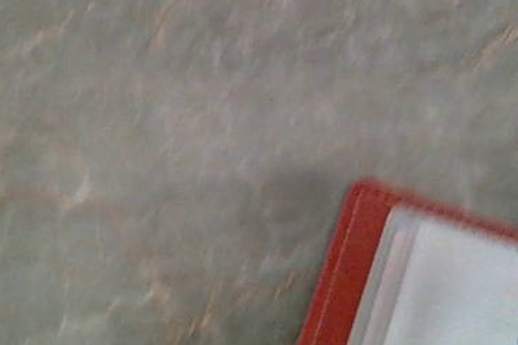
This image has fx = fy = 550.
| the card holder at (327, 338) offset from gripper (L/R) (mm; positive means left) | -22 |
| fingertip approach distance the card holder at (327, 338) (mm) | 43 |
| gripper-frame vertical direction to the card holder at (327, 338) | down |
